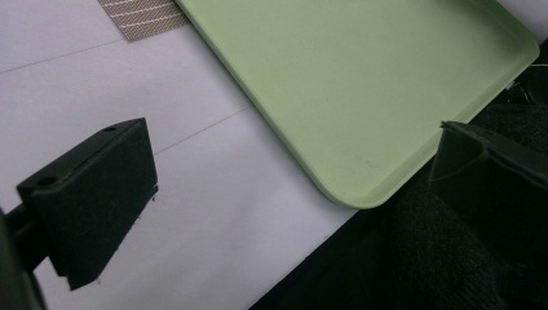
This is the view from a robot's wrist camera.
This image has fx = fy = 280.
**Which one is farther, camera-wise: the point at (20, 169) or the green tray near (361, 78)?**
the green tray near (361, 78)

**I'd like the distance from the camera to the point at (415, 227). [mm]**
240 millimetres

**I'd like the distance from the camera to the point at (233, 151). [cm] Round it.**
19 centimetres

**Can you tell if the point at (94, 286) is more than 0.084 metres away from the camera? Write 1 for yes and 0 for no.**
1

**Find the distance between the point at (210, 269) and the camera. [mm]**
157 millimetres

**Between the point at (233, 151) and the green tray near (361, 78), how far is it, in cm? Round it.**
14 centimetres

